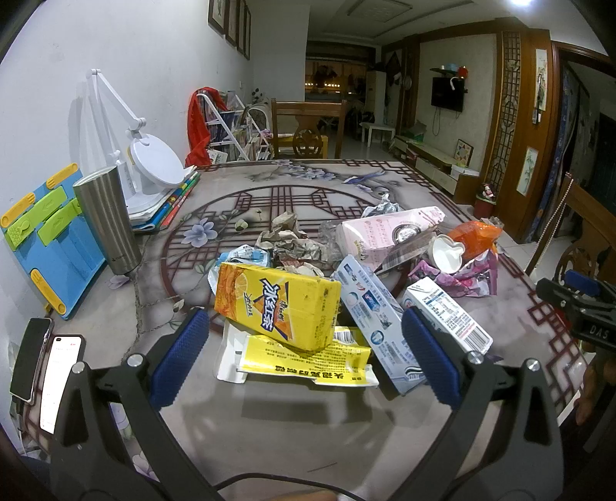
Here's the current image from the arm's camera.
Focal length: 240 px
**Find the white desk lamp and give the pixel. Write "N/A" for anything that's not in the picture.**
(150, 162)

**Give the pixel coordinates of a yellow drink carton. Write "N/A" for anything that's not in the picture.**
(275, 305)

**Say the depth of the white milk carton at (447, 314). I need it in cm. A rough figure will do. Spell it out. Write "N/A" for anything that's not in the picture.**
Twenty centimetres.

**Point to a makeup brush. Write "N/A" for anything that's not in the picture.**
N/A

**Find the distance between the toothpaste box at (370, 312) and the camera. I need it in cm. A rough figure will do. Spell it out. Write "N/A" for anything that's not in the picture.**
Twenty-one centimetres.

